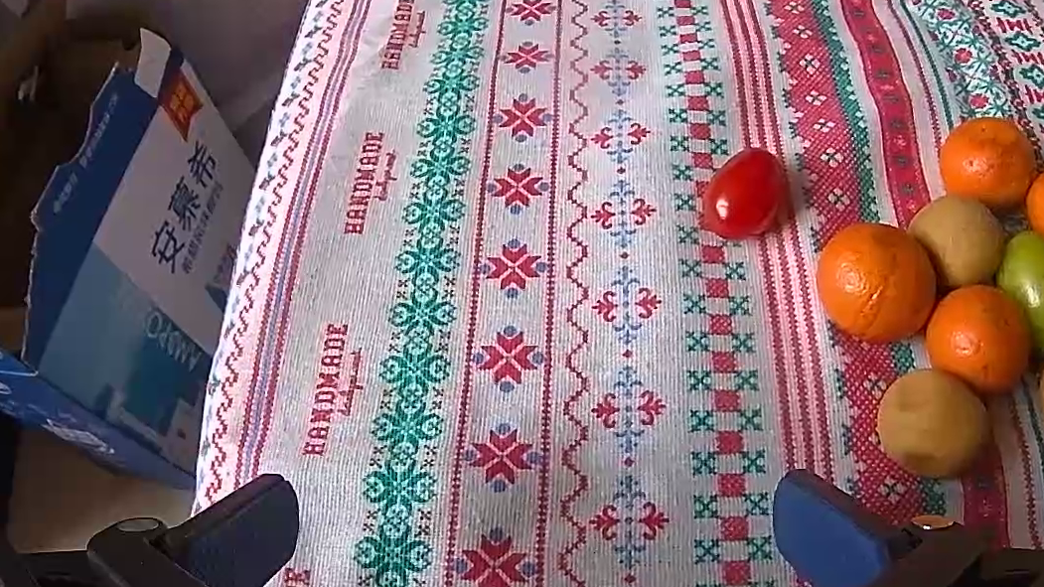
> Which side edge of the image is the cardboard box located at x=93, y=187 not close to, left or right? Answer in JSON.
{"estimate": "right"}
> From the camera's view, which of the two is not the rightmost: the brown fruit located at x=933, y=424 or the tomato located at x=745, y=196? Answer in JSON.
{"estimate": "the tomato"}
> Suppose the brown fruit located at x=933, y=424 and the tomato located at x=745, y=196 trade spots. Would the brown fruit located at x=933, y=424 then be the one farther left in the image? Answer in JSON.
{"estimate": "yes"}
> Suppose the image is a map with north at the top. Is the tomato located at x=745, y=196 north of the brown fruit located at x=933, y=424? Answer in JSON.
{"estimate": "yes"}
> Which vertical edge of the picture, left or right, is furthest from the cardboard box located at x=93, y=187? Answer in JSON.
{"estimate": "right"}
